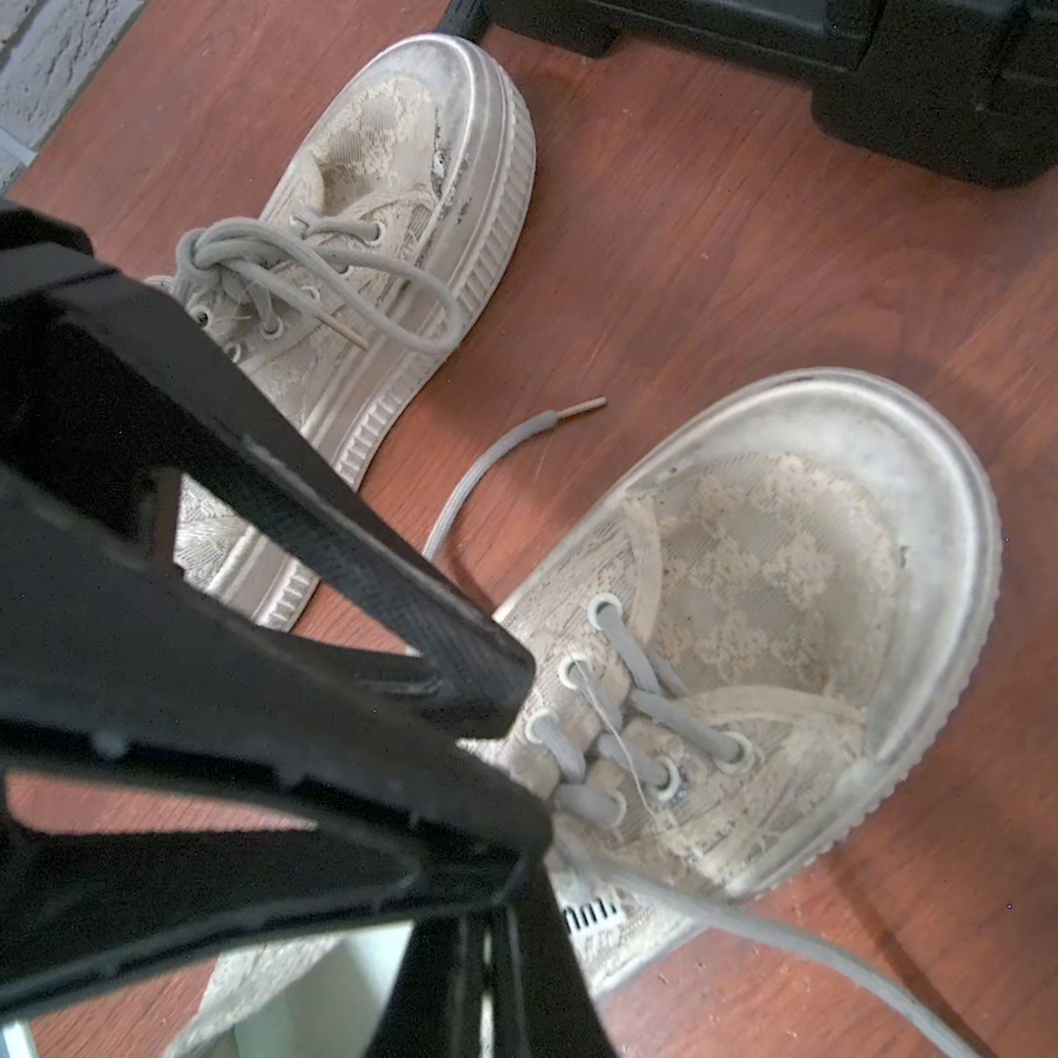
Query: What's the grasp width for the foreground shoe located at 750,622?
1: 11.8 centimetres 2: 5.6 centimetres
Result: 1: 11.8 centimetres
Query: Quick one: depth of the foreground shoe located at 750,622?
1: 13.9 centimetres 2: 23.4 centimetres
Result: 1: 13.9 centimetres
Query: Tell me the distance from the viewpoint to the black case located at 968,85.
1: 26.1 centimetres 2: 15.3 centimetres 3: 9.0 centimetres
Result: 2: 15.3 centimetres
